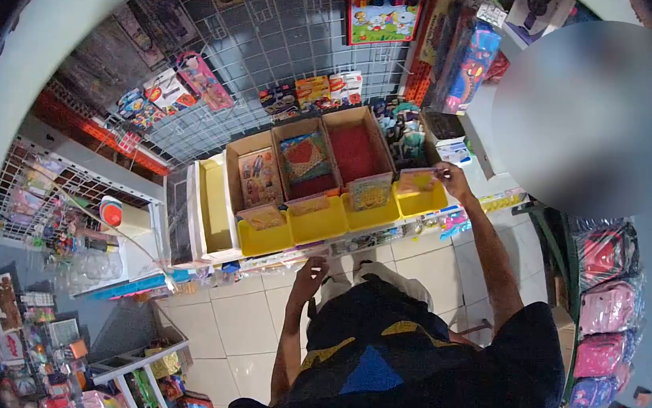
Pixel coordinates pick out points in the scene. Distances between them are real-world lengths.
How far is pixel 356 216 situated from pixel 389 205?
0.109m

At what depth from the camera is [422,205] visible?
80.3cm

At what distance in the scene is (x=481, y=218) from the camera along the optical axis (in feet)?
1.504

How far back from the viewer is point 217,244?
761mm

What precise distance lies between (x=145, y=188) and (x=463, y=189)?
97.8cm

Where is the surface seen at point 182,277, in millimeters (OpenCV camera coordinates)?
(-567, 277, 814)

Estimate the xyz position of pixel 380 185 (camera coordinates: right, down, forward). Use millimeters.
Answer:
(149, -53, 668)

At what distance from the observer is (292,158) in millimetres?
791

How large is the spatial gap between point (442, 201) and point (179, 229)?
3.093 feet

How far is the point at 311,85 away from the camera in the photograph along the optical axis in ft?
2.028

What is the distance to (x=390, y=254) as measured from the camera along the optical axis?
1398mm

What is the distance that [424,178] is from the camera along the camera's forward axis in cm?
65.4

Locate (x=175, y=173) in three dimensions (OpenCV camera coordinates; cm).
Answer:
(-54.4, -11.6, 76.0)

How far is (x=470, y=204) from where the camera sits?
492 mm

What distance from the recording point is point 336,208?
0.713 metres

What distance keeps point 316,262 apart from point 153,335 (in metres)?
1.502

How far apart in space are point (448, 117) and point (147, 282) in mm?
1392

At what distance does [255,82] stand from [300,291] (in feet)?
1.752
